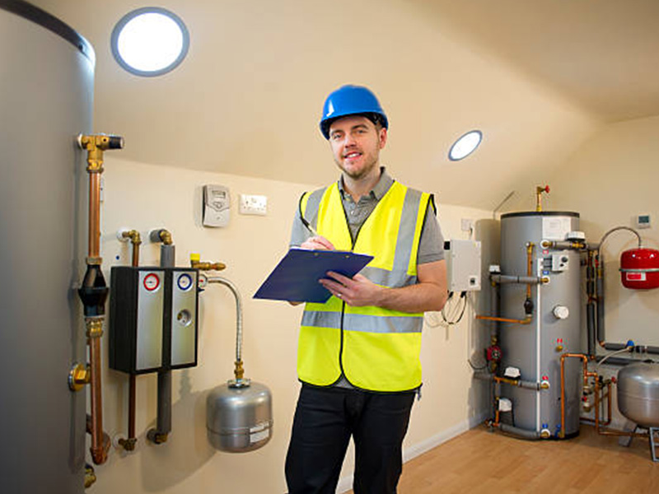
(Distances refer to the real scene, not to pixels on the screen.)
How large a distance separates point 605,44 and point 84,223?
2.83 m

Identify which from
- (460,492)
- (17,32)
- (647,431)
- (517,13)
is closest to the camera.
(17,32)

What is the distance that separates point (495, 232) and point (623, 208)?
1.09 m

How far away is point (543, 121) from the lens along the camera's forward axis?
3793mm

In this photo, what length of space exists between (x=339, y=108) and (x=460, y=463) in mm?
2880

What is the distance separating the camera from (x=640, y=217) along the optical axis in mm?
4159

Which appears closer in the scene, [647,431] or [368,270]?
[368,270]

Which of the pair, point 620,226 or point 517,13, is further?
point 620,226

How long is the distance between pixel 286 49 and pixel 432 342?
8.11ft

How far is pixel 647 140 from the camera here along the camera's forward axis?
417 cm

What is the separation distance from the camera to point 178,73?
195cm

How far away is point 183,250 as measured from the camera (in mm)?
2241

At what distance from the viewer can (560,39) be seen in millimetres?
2664

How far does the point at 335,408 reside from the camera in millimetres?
1499

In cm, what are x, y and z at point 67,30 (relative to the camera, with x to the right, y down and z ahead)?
(-59, -49, 114)

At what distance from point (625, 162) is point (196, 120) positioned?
3.83 metres

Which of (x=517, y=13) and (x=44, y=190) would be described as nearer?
(x=44, y=190)

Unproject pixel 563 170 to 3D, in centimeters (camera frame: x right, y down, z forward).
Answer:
(220, -72, 459)

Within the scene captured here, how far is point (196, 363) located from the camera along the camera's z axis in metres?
2.08

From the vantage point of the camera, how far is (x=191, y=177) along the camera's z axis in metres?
2.28

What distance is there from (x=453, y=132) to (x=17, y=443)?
9.52 feet

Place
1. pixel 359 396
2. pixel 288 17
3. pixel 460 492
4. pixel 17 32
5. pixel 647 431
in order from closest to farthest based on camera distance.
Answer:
pixel 17 32
pixel 359 396
pixel 288 17
pixel 460 492
pixel 647 431

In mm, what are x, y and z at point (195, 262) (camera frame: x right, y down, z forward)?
(-582, 66, 2180)
